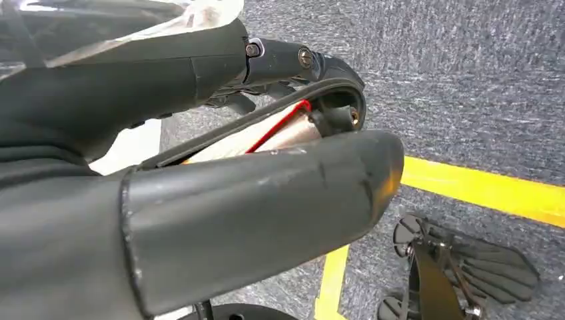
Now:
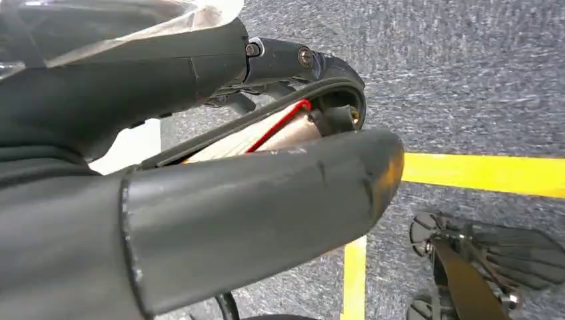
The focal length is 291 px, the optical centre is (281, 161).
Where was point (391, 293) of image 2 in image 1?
[367, 286]
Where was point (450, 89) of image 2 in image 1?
[457, 99]
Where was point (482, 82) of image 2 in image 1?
[489, 97]
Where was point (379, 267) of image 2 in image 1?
[359, 261]
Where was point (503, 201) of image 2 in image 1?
[488, 216]
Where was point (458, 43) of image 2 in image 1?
[472, 54]
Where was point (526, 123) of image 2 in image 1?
[524, 145]
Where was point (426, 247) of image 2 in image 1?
[407, 249]
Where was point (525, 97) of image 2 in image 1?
[528, 119]
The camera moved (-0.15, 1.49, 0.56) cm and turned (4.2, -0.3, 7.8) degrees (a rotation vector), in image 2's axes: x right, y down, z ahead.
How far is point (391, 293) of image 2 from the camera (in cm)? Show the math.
Same point in image 1: (367, 286)
Lens distortion: small
Corrected for the turn = (367, 286) rotated by (-4.2, 0.3, -7.8) degrees = (390, 299)
Disparity in y = 299 − 293 = 6 px, too small to triangulate
Depth ≈ 61.6 cm
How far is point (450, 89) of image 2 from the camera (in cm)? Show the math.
Same point in image 1: (457, 99)
Lens distortion: small
Corrected for the turn = (457, 99) rotated by (-4.2, 0.3, -7.8) degrees = (448, 98)
Disparity in y = 98 − 89 = 9 px, too small to triangulate
Depth ≈ 50.9 cm
